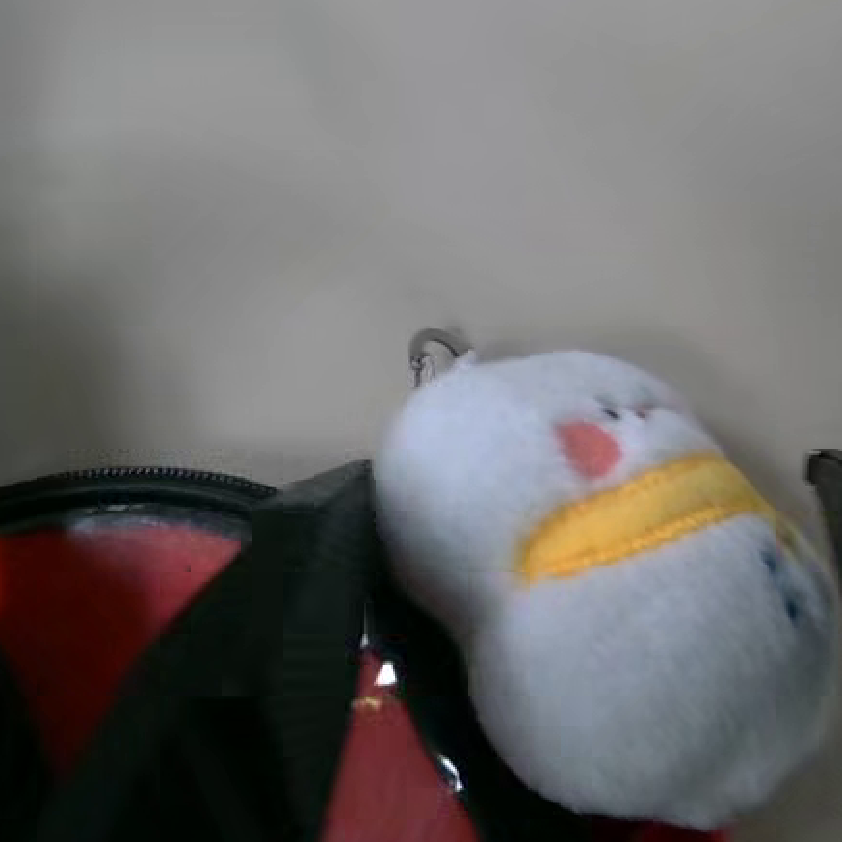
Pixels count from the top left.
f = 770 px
> Looking at the white plush charm, how wide is it?
a) 5.9 centimetres b) 2.9 centimetres c) 4.2 centimetres
c
> The white plush charm is how far from the camera?
a) 17.0 centimetres b) 8.6 centimetres
b
> What's the overall length of the white plush charm?
a) 13.0 centimetres b) 6.4 centimetres
b
